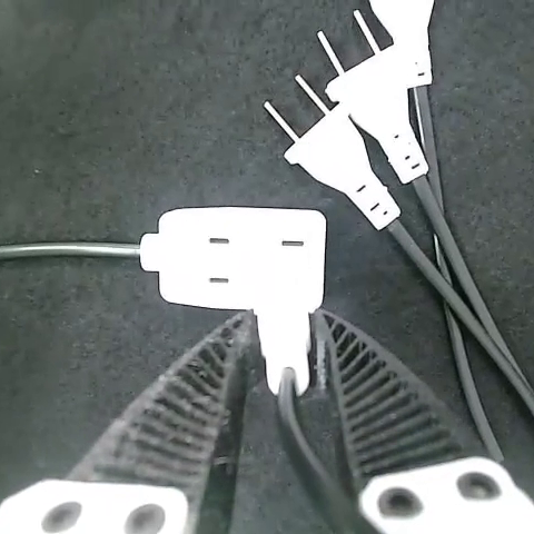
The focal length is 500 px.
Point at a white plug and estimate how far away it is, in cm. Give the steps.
Pixel: (332, 152)
Edges: (307, 171), (362, 139)
Apparent span = sqrt((362 - 307)^2 + (171 - 139)^2) = 64 px
Real span ≈ 2.0 cm
Depth = focal length * real span / apparent span = 500 * 2.0 / 64 = 15.6 cm
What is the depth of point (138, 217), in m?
0.16
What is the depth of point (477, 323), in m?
0.17
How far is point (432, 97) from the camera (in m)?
0.16
